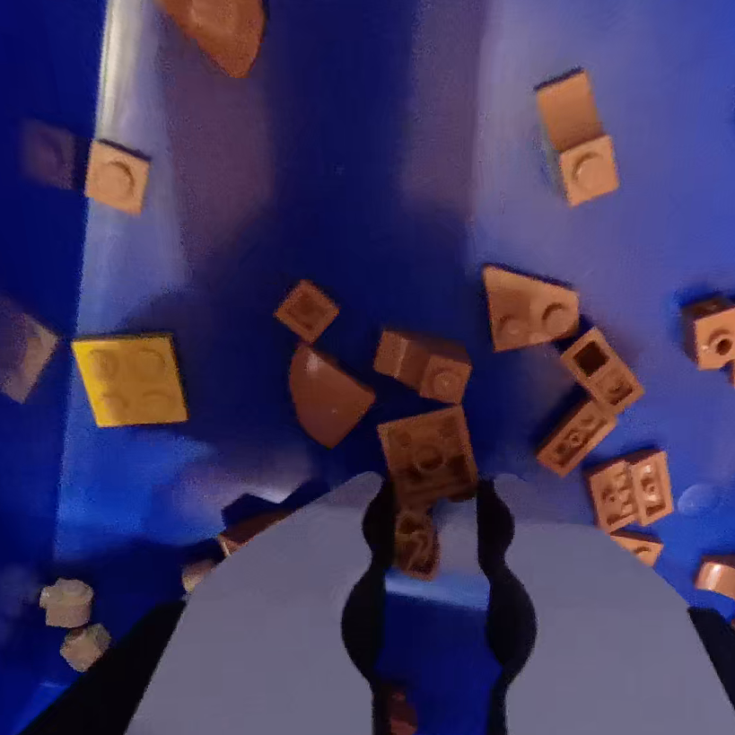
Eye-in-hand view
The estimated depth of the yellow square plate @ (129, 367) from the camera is 135 mm.
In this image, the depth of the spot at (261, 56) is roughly 122 mm.
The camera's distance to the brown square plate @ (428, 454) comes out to 137 mm.
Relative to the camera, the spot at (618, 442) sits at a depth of 147 mm.
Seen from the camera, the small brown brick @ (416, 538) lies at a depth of 143 mm.
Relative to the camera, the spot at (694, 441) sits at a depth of 148 mm.
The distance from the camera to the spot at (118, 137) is 125 mm.
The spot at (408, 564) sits 144 mm from the camera.
